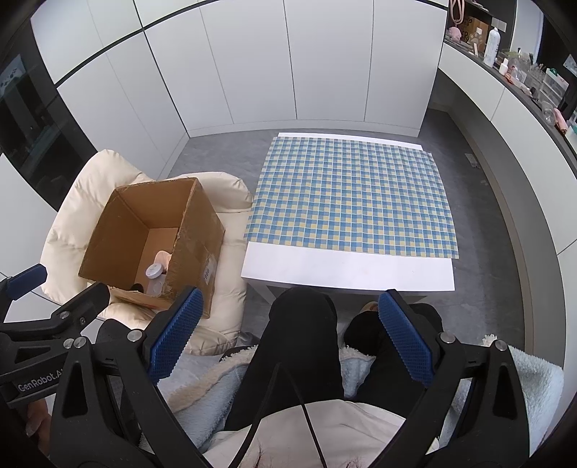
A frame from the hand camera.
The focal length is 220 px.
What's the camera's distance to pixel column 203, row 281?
Approximately 481 millimetres.
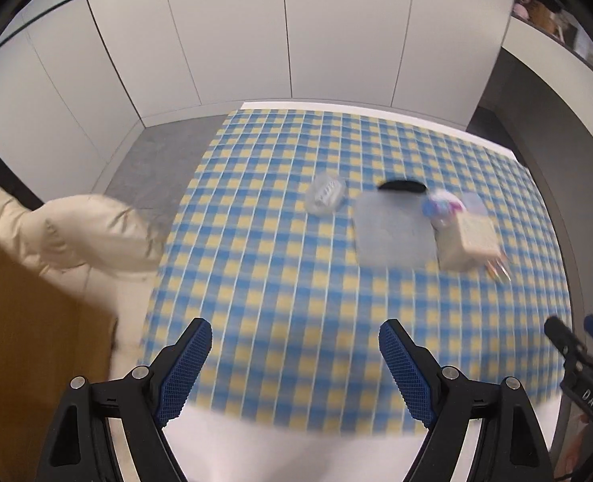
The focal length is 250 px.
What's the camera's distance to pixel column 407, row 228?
Approximately 224 millimetres.
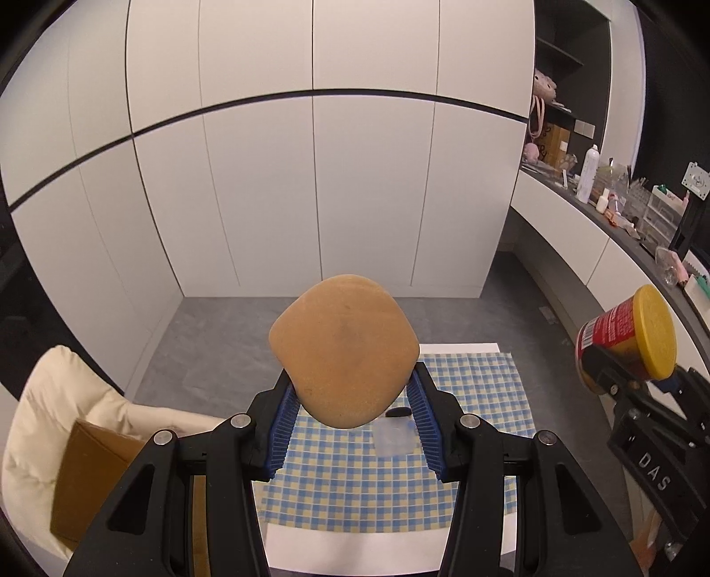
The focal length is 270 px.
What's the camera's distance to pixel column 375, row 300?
Approximately 114 millimetres.
